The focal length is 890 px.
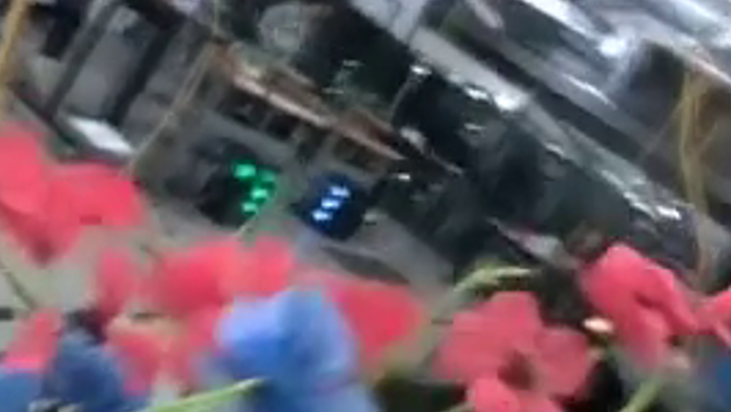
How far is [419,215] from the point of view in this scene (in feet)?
17.326

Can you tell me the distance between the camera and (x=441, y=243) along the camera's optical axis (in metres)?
5.326

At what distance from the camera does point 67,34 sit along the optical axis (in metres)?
4.581

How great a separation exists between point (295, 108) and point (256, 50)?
1.194 ft

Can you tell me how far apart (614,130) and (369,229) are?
144.6 cm

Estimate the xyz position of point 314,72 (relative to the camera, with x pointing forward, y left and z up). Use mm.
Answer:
(5045, 298, 734)

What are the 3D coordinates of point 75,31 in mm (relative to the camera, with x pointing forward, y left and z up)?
(4544, 1505, 906)

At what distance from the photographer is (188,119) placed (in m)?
4.425

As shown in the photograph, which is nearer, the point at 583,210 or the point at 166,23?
the point at 166,23

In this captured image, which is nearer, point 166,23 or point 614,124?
point 166,23

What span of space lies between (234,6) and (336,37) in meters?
0.753

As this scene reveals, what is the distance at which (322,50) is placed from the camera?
198.66 inches

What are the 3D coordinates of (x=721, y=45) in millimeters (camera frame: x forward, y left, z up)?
(4692, -1707, 769)

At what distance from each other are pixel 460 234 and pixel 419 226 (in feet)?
0.806

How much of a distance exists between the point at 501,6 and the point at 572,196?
1.127 meters

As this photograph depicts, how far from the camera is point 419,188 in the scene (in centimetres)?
525.0

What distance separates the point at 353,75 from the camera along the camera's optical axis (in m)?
5.122

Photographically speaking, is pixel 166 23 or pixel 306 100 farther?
pixel 306 100

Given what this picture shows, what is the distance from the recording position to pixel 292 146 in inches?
191.92

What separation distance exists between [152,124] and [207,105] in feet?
0.966

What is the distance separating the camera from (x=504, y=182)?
5276 mm
